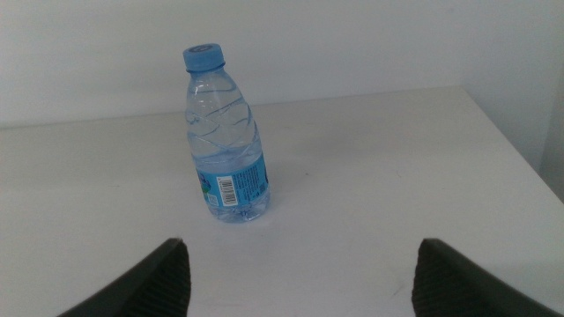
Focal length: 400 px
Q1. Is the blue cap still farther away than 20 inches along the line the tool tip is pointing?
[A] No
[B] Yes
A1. A

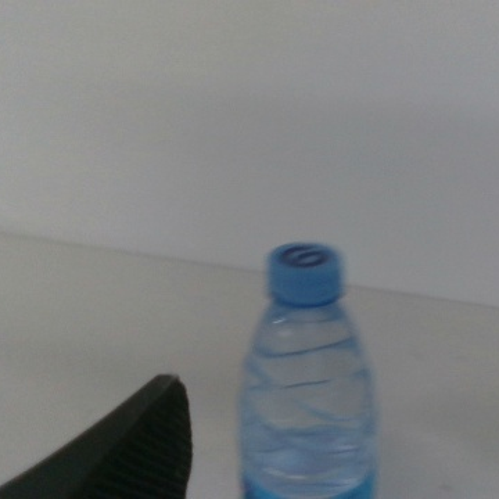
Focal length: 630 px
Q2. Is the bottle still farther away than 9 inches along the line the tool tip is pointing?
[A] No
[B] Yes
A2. A

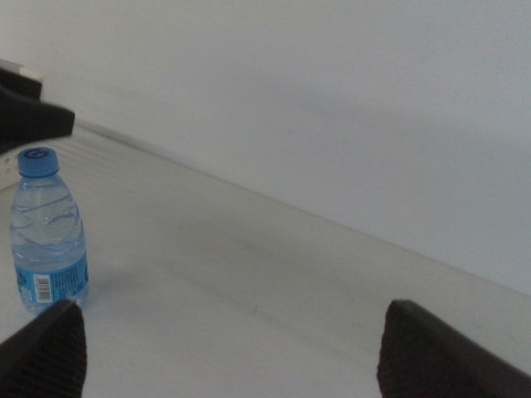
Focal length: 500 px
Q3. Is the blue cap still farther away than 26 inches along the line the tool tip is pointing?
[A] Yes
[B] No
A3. B

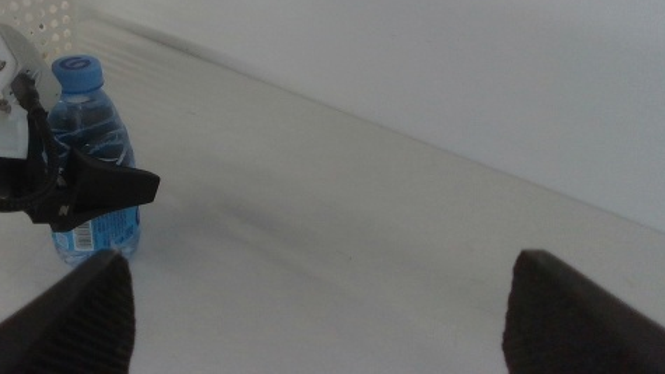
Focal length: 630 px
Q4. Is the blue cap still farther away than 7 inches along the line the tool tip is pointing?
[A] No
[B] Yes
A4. B

